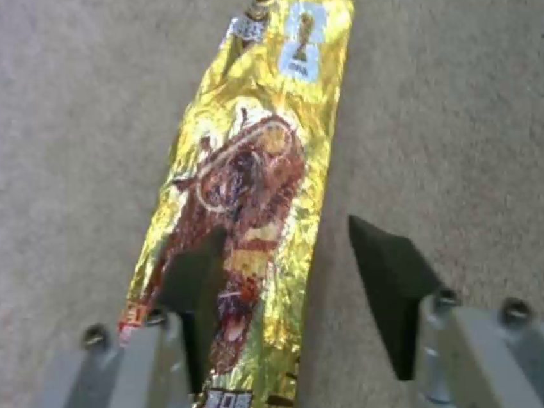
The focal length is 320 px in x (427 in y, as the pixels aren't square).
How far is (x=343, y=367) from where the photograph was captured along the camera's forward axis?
0.135 metres

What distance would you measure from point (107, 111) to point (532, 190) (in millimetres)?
217

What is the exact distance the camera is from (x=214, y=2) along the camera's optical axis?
175 mm

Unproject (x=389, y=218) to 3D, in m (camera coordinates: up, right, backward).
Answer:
(-0.005, 0.056, -0.153)

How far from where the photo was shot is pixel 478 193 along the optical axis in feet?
0.526

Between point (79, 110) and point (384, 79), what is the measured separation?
15.8 cm

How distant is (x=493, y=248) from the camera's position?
15.4cm

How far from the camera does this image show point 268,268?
128 mm

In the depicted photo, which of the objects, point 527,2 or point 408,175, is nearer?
point 408,175

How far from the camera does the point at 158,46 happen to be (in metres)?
0.165

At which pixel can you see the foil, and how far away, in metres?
[258, 141], 0.138 metres

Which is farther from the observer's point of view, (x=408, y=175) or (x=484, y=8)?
(x=484, y=8)

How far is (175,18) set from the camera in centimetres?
17.0

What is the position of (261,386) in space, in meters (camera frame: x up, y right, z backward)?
(-0.052, -0.004, -0.119)

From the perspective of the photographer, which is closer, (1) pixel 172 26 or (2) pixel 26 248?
(2) pixel 26 248

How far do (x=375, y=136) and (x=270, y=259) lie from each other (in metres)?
0.077

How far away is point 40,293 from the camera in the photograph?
0.131m

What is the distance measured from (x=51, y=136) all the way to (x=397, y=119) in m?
0.173
